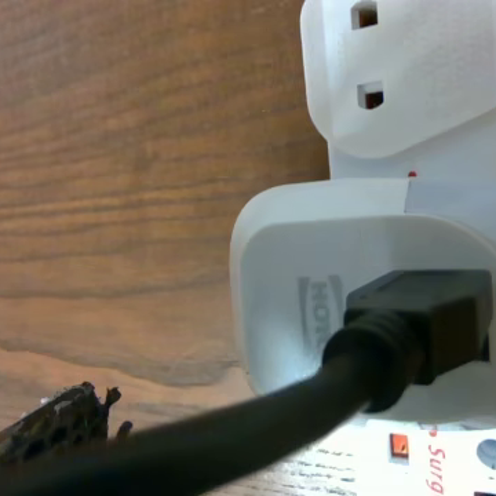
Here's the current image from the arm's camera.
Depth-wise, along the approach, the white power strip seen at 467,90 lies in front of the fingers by 2.8 cm.
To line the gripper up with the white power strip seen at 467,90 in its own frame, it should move 3.3 cm right and 6.2 cm up.
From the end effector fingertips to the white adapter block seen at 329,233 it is 4.0 cm.
